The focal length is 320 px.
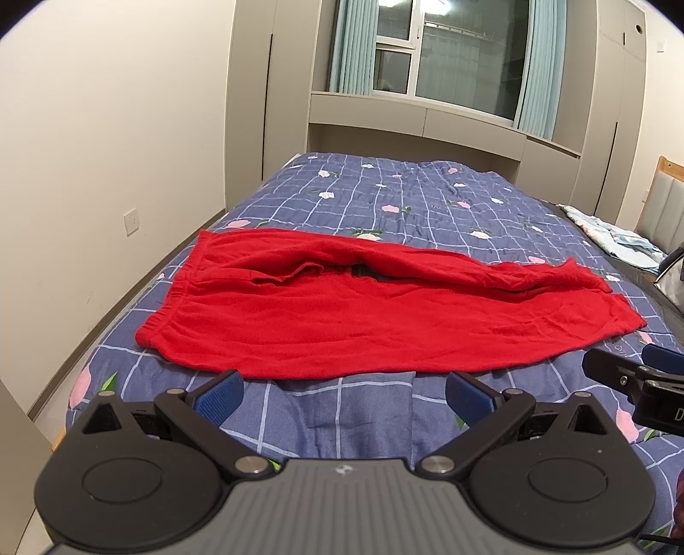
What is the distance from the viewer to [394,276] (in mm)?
435

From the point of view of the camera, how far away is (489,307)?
1.350 ft

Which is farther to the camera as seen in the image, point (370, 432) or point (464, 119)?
point (464, 119)

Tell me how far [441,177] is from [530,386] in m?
1.08

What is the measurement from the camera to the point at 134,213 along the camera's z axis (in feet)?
3.63

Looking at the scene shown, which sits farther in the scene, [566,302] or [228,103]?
[228,103]

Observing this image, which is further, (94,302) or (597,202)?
(597,202)

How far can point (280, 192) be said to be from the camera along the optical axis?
0.77 metres

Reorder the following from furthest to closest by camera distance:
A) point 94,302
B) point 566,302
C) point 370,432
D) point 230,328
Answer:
point 94,302, point 566,302, point 230,328, point 370,432

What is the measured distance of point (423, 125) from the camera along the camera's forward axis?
1650 millimetres

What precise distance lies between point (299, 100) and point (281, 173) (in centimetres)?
97.2

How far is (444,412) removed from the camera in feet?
0.85

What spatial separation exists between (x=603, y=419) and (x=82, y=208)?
1.30 metres

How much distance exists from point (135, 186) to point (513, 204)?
148.0cm

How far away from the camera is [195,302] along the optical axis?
1.097 feet

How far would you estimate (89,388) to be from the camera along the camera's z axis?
0.22 metres

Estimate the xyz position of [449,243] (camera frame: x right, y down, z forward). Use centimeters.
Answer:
(20.5, -10.4, 59.8)

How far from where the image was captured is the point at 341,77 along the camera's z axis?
185.9 centimetres

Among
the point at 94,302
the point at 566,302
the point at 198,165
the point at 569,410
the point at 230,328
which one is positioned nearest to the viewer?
the point at 569,410

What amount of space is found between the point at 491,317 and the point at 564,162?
199.6 cm

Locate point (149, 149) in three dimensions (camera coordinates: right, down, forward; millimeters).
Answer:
(-862, -653, 1098)

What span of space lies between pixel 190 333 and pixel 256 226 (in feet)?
0.98

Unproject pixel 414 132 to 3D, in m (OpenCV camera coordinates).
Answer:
(0.417, -0.980, 1.683)
